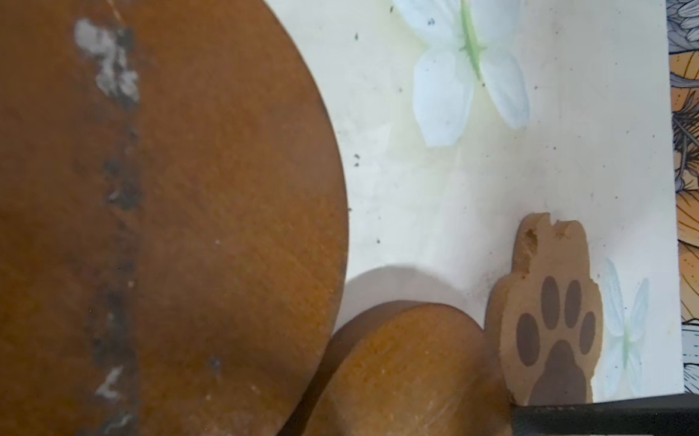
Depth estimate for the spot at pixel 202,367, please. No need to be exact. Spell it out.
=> Eight centimetres
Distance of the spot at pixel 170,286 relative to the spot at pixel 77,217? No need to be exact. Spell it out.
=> Two centimetres
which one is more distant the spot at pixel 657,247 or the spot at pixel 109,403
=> The spot at pixel 657,247
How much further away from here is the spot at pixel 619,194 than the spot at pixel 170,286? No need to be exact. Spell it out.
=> Twenty-two centimetres
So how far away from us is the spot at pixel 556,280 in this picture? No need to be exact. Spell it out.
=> Twenty centimetres
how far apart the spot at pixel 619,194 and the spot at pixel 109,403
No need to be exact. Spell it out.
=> Thirty-two centimetres
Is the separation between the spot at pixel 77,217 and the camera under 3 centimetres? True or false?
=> False
